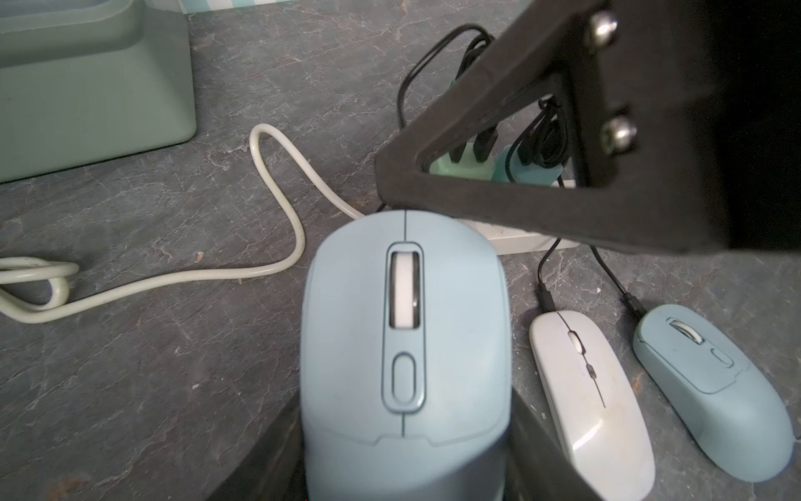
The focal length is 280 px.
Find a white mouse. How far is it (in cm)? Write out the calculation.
Position in the image: (596, 413)
Edges: (554, 420), (632, 393)
Span in the image = √((632 − 554)² + (420 − 393)²) = 83 px
Actual span ≈ 5.5 cm
Depth = focal length × actual span ÷ span in the image = 280 × 5.5 ÷ 83 = 18.6 cm
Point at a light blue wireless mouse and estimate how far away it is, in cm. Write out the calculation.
Position in the image: (407, 329)
Edges: (300, 355), (510, 355)
Span in the image = 510 − 300 = 210 px
Actual span ≈ 5.5 cm
Depth = focal length × actual span ÷ span in the image = 280 × 5.5 ÷ 210 = 7.3 cm
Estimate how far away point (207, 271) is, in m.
0.210
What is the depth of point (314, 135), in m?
0.283
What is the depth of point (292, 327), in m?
0.203
